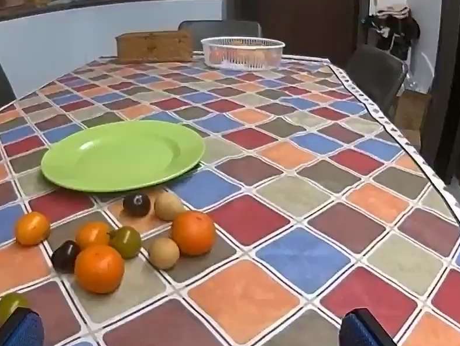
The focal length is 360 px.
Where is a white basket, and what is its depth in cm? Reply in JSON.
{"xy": [240, 53], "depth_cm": 96.3}
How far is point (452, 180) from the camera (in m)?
1.826
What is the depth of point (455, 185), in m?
1.791
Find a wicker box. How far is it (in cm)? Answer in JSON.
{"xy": [136, 46], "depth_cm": 111.9}
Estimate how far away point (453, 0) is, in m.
1.320
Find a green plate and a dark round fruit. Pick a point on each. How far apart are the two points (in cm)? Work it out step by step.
Green plate: pixel (116, 156), depth ≈ 49.2 cm
Dark round fruit: pixel (136, 204), depth ≈ 36.3 cm
Offset across the image ≈ 8.1 cm
Depth offset = 49.2 - 36.3 = 12.9 cm
Distance = √(offset across the image² + depth offset²) = √(8.1² + 12.9²) = 15.2 cm
